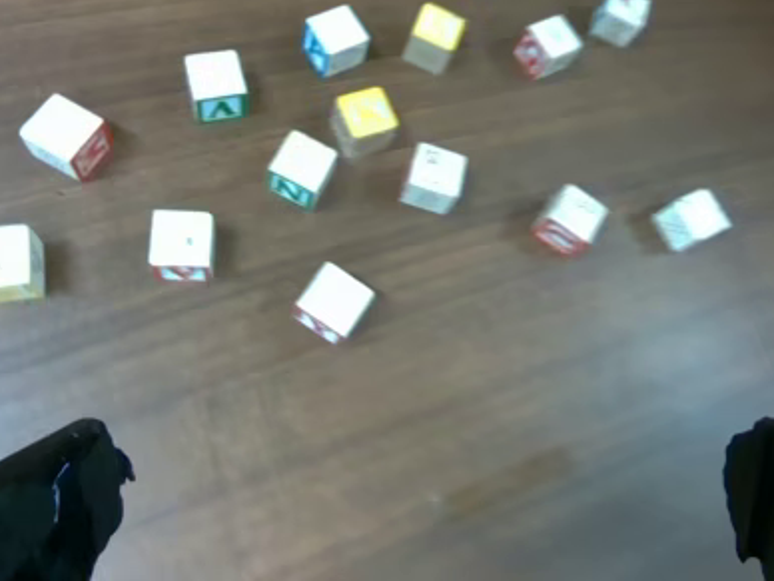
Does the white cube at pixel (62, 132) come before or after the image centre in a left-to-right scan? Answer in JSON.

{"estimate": "before"}

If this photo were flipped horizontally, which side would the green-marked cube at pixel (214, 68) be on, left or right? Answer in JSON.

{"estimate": "right"}

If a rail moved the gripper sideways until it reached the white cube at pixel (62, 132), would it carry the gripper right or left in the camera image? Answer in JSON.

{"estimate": "left"}

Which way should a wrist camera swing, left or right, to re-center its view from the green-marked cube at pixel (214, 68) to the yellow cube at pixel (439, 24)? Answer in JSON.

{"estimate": "right"}

